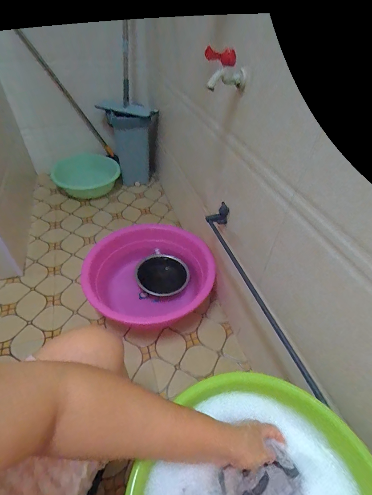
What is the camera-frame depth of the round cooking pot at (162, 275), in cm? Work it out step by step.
Edges: (135, 275), (189, 275)
Physical size parallel to the image plane ≈ 21.3 cm
Size in the image = 189 − 135 = 54 px
Focal length ≈ 260 px
Distance = focal length × physical size / size in the image = 260 × 21.3 / 54 = 102.6 cm
